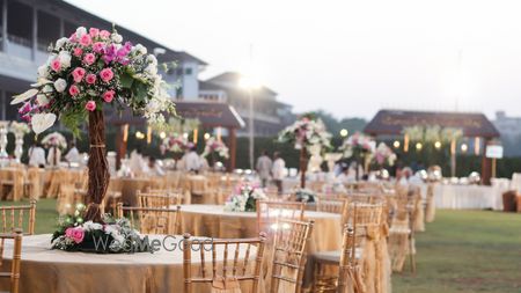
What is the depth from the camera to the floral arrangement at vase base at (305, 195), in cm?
1171.1
